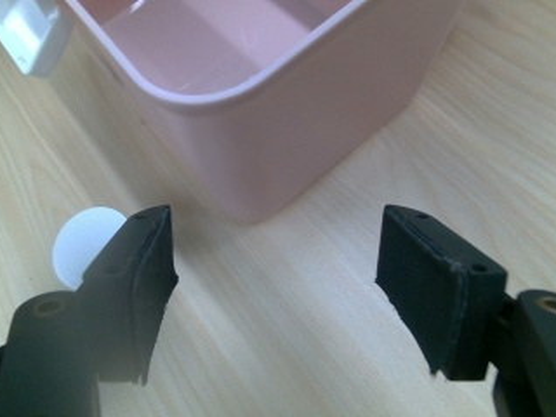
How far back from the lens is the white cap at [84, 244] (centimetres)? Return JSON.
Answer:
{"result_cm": 16.5}
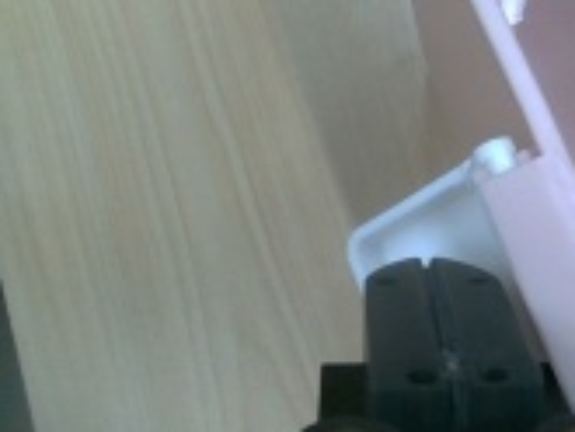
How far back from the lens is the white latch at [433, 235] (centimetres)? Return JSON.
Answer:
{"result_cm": 11.4}
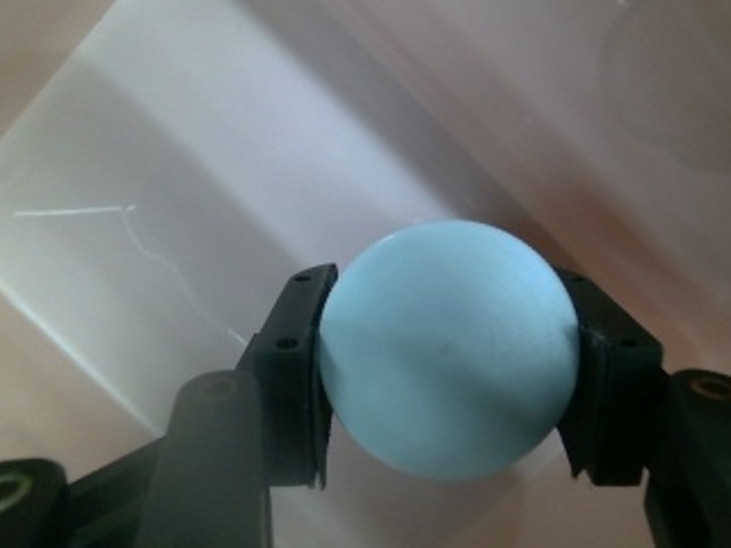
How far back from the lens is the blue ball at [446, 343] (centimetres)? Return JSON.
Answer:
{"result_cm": 7.8}
